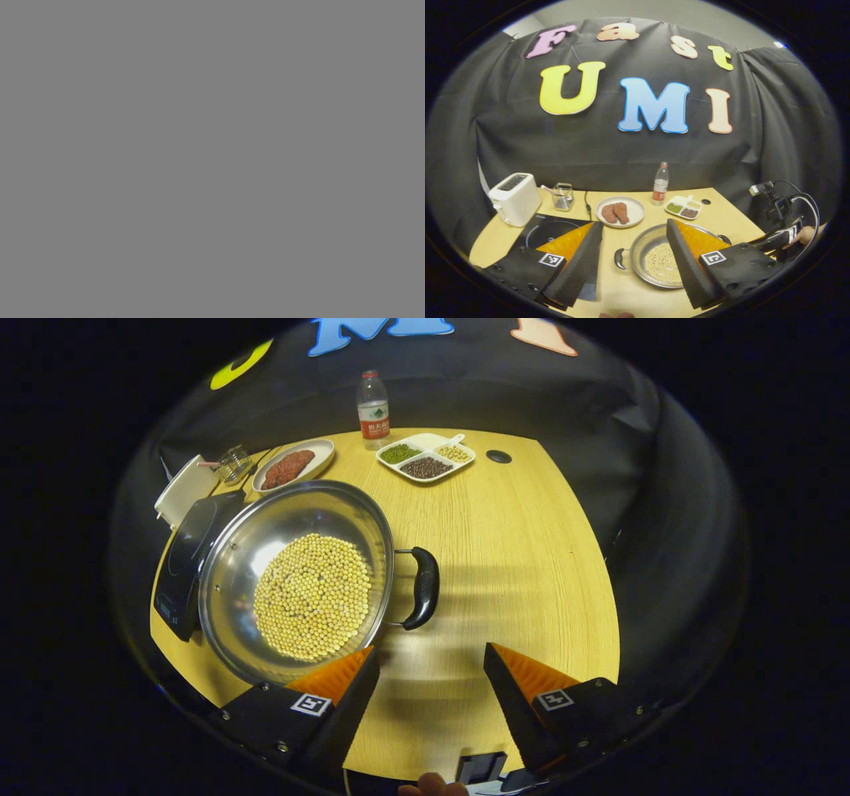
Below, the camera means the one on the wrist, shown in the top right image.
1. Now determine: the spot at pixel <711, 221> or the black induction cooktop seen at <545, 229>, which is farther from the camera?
The spot at pixel <711, 221>.
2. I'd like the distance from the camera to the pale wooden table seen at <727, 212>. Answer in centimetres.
54.6 cm.
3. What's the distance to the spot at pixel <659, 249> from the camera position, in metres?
0.357 m.
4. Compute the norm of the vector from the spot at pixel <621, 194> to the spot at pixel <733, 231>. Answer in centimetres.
60.0 cm.
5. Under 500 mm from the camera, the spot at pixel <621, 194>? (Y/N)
N.
